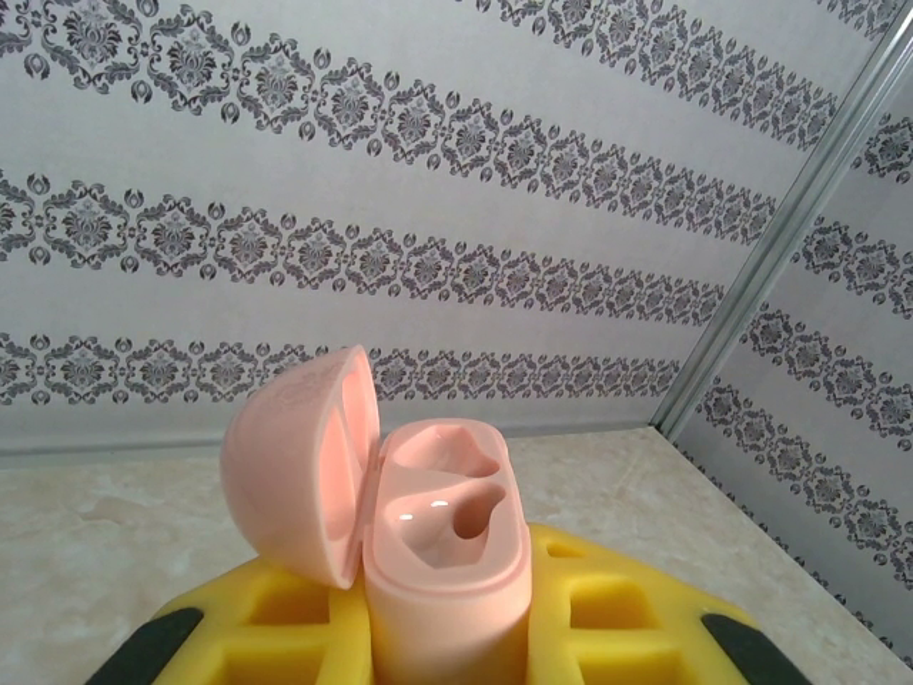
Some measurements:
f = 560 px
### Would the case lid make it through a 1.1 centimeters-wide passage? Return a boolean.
false

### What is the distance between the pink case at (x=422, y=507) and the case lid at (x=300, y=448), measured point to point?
1.9 centimeters

